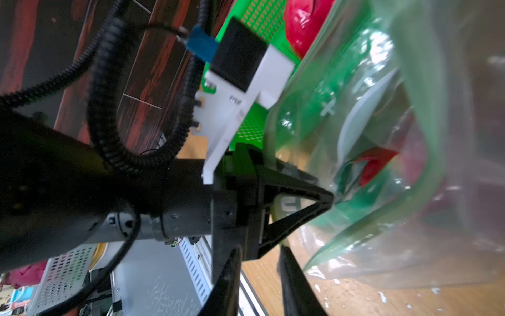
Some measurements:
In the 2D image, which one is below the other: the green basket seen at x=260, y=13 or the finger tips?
the finger tips
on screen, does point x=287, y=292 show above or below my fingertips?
below
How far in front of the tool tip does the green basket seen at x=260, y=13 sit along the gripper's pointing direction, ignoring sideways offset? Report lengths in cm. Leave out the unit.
33.2
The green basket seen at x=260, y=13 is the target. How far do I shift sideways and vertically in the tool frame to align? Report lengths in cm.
0.5 right, then 16.1 up
